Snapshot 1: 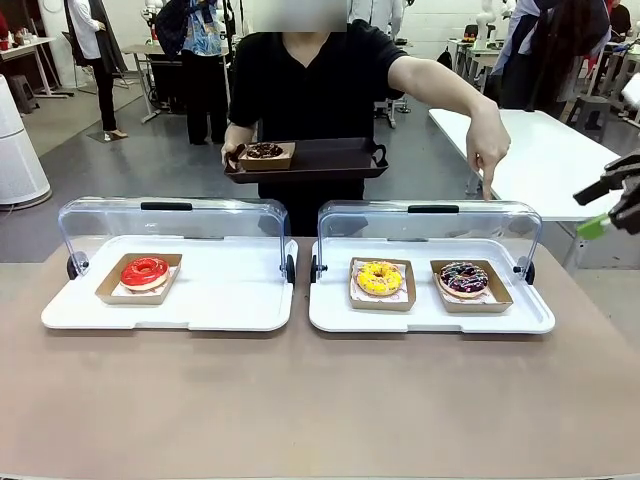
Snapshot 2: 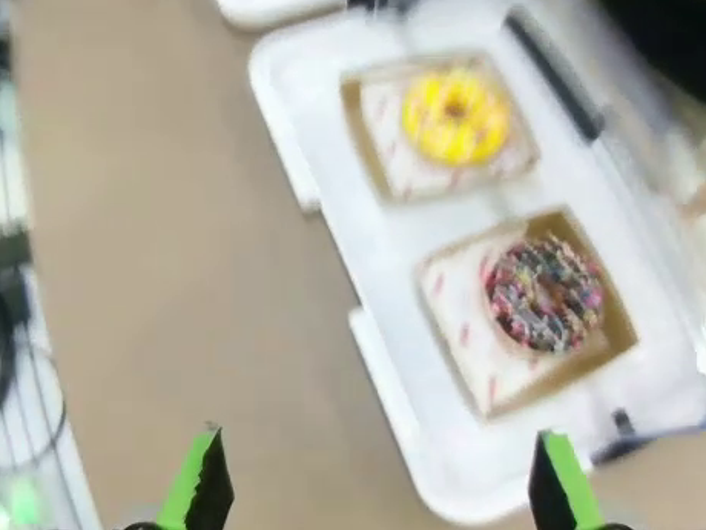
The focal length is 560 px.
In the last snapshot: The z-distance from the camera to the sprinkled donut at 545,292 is 16.0 in.
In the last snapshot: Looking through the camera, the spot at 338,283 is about 17.6 in away.
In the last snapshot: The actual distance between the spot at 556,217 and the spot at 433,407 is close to 7.2 in.
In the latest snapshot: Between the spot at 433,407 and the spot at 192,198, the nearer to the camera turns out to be the spot at 433,407.
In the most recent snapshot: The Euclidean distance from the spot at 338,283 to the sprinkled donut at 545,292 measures 6.4 in.
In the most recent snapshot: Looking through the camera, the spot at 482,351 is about 16.5 in away.
